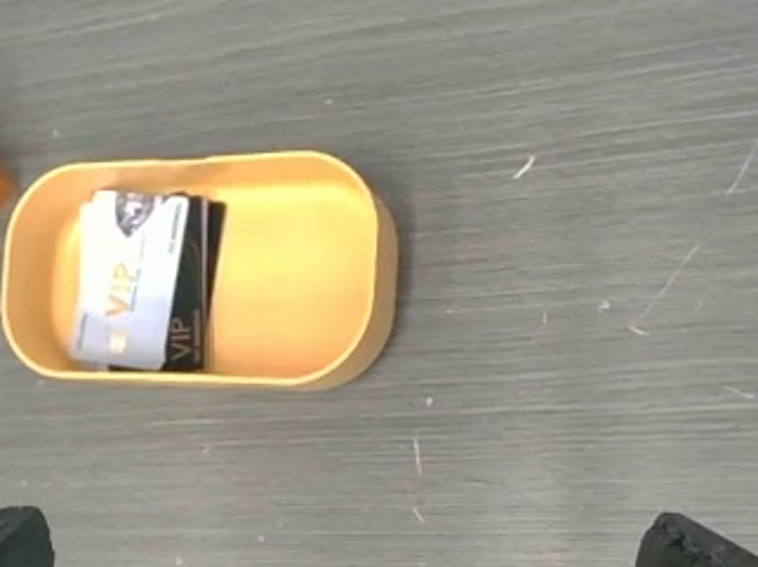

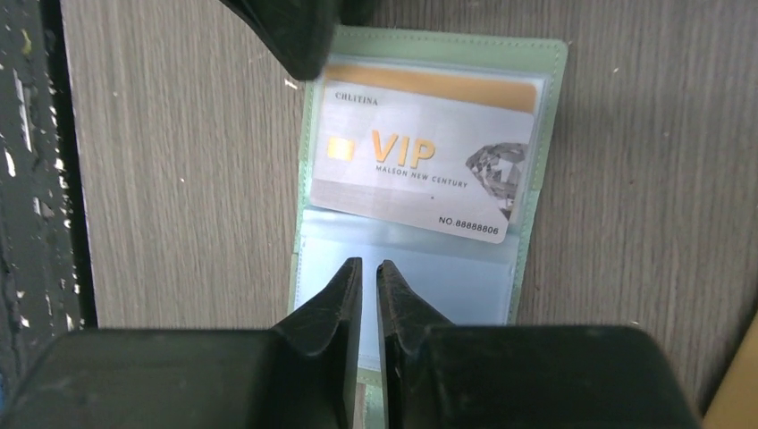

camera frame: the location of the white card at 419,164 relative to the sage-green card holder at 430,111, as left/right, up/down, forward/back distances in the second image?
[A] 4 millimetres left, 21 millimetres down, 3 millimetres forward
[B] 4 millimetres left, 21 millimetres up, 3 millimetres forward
[A] 4 millimetres left, 21 millimetres down, 3 millimetres forward
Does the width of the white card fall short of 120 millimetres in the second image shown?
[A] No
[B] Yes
[B] Yes
